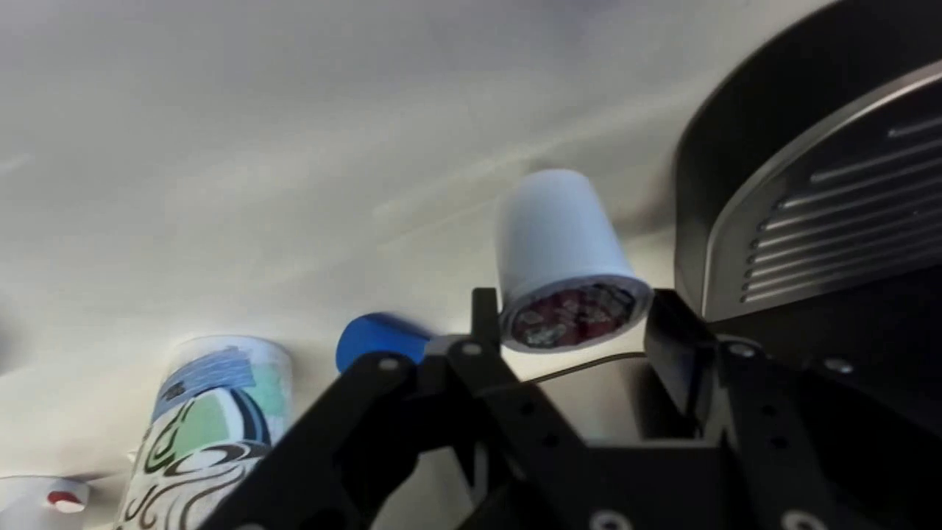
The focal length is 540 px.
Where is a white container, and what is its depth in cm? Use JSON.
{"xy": [574, 293], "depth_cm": 16.0}
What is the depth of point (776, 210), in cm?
17.3
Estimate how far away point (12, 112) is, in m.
0.150
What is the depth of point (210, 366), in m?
0.257
